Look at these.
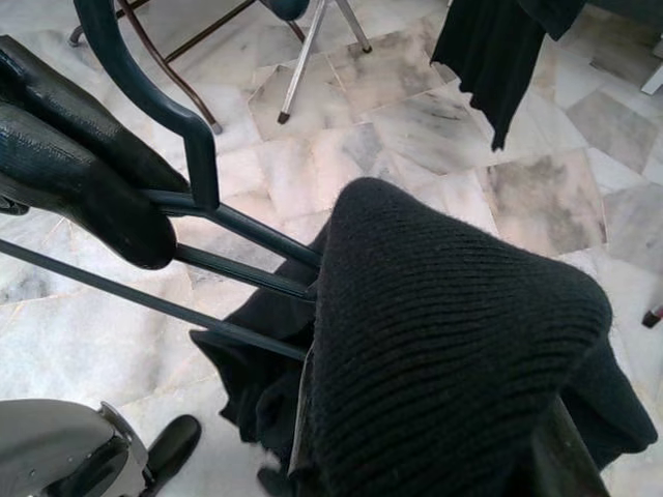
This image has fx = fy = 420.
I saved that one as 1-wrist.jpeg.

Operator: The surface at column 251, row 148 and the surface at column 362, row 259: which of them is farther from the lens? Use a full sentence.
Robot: Ranking the surface at column 251, row 148 and the surface at column 362, row 259 by depth, the farther comes out as the surface at column 251, row 148.
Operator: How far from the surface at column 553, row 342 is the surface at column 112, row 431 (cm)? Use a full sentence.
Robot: The 3D distance between the surface at column 112, row 431 and the surface at column 553, row 342 comes to 49.5 centimeters.
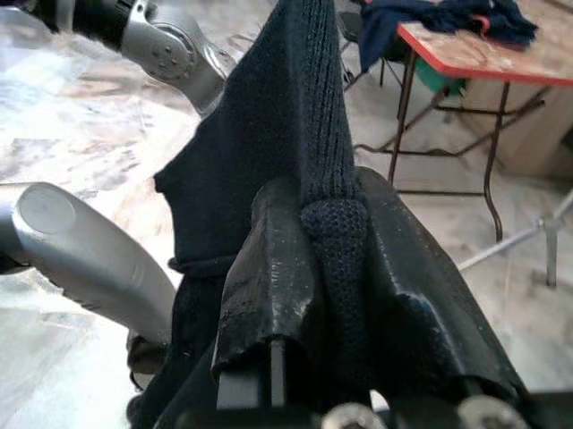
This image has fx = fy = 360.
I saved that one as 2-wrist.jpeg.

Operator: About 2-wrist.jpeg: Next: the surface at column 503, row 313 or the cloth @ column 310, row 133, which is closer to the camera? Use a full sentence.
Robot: Between the surface at column 503, row 313 and the cloth @ column 310, row 133, the one closer to the camera is the cloth @ column 310, row 133.
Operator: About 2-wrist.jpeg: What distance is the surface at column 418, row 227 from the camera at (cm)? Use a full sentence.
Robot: As far as I can tell, the surface at column 418, row 227 is 6.7 centimeters from the camera.
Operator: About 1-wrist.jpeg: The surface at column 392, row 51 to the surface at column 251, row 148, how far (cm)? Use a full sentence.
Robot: In the real scene, the surface at column 392, row 51 and the surface at column 251, row 148 are separated by 60.5 centimeters, point to point.
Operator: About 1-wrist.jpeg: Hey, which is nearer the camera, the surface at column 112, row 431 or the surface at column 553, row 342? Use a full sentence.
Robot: Out of the surface at column 112, row 431 and the surface at column 553, row 342, closest to the camera is the surface at column 553, row 342.
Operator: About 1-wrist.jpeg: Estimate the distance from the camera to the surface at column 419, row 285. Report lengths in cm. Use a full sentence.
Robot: The surface at column 419, row 285 has a depth from the camera of 6.6 centimeters.
